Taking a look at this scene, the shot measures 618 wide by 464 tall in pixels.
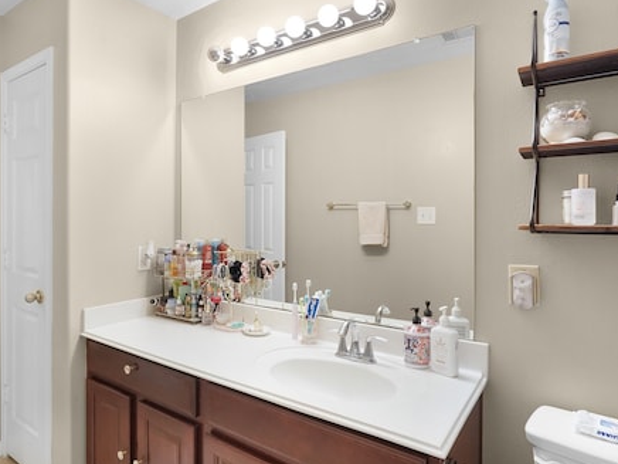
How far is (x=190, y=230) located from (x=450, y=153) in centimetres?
133

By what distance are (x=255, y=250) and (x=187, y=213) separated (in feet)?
1.60

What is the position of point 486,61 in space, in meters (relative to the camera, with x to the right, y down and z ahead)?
(0.57, -0.55, 1.50)

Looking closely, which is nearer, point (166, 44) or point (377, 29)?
point (377, 29)

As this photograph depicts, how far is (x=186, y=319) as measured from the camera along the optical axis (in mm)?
2048

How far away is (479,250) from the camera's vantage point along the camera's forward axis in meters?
1.53

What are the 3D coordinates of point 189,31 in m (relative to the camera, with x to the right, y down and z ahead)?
(-0.64, -1.05, 2.23)

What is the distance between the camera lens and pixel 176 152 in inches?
90.2

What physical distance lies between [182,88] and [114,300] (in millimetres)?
1155

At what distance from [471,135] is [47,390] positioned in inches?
81.9

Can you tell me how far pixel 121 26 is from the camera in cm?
199

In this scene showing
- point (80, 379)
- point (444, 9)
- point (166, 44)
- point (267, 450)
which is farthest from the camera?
point (166, 44)

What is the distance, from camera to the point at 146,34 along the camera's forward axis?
6.94 feet

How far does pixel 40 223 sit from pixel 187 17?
50.9 inches

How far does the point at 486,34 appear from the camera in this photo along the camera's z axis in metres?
1.50

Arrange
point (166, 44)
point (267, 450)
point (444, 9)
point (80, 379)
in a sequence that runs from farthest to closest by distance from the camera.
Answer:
point (166, 44)
point (80, 379)
point (444, 9)
point (267, 450)

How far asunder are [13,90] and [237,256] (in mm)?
1442

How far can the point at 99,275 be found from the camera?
192 centimetres

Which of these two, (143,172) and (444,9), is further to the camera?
(143,172)

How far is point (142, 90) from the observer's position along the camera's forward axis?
2109mm

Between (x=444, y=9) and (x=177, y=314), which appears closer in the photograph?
(x=444, y=9)

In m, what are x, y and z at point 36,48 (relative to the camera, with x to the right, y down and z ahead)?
(-1.30, -0.87, 1.93)

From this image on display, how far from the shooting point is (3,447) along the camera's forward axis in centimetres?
218
